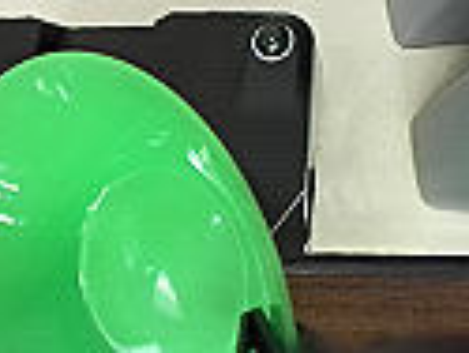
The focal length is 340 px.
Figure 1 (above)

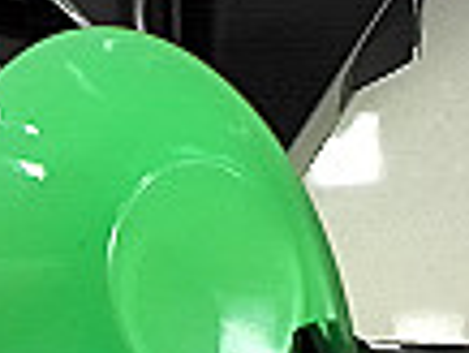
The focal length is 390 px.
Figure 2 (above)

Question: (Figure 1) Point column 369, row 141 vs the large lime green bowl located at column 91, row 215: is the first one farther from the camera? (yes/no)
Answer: Yes

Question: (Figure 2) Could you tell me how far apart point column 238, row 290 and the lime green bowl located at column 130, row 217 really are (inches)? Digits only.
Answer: 2.5

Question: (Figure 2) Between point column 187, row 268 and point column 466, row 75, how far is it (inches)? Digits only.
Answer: 24.5

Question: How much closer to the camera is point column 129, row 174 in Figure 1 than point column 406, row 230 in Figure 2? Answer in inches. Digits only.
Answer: 20.3

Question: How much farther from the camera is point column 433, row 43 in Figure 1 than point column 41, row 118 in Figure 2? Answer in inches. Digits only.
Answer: 20.6

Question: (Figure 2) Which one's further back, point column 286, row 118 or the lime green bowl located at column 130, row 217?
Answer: point column 286, row 118

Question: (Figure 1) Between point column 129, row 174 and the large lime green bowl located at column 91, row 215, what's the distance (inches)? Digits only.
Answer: 1.3

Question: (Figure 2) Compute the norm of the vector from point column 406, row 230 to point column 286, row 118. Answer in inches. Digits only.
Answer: 17.2

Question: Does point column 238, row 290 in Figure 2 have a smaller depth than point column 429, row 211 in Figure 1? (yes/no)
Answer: Yes

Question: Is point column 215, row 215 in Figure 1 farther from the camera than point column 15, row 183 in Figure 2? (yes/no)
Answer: No

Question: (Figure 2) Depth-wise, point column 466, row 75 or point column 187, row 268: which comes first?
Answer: point column 187, row 268

